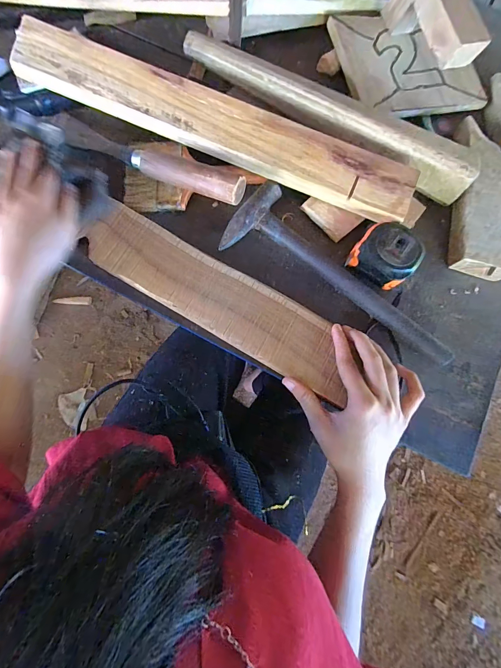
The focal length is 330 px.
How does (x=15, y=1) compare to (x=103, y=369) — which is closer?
(x=15, y=1)

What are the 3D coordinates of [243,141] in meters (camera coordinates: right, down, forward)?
(-0.010, -0.209, 0.343)

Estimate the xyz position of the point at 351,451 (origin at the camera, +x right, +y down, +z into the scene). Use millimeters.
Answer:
(89, 105, 319)

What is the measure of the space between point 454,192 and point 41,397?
112.2 cm

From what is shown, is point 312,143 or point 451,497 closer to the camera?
point 312,143

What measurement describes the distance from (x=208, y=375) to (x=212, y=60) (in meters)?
0.448

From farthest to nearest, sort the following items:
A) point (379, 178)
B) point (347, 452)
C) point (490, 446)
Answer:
1. point (490, 446)
2. point (379, 178)
3. point (347, 452)

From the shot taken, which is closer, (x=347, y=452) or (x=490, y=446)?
(x=347, y=452)

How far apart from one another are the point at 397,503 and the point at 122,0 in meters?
1.334

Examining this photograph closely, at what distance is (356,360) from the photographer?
333 mm

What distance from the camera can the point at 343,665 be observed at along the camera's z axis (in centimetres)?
23.5

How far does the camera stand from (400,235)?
35.1 centimetres

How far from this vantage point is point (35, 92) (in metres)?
0.348

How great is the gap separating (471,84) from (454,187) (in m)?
0.187

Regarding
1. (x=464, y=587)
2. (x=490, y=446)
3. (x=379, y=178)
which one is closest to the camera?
(x=379, y=178)

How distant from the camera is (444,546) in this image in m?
1.109

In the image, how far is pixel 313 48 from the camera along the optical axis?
436 millimetres

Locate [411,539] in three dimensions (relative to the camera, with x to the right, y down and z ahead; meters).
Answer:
(0.475, 0.617, 1.095)

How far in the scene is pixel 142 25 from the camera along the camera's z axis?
41.6 cm

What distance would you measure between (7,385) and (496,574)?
144.5 centimetres

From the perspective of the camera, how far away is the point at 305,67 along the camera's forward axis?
434 millimetres

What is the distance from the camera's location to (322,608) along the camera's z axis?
0.850ft

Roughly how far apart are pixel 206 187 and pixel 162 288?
0.113m
